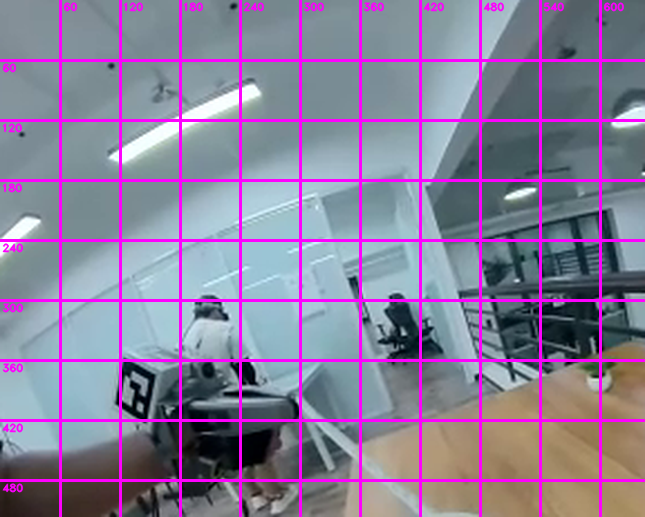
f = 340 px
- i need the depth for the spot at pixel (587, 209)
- The spot at pixel (587, 209) is at a depth of 559 centimeters.
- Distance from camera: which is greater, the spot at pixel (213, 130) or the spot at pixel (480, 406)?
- Of the spot at pixel (213, 130) and the spot at pixel (480, 406), the one farther from the camera is the spot at pixel (213, 130).
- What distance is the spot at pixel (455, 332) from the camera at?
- Along the camera's viewing axis, the spot at pixel (455, 332) is 324 centimeters out.
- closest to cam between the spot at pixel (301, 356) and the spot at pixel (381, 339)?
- Comparing how far the spot at pixel (301, 356) and the spot at pixel (381, 339) are from the camera, the nearer is the spot at pixel (301, 356).
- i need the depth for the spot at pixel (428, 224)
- The distance between the lens and the spot at pixel (428, 224) is 336 centimeters.
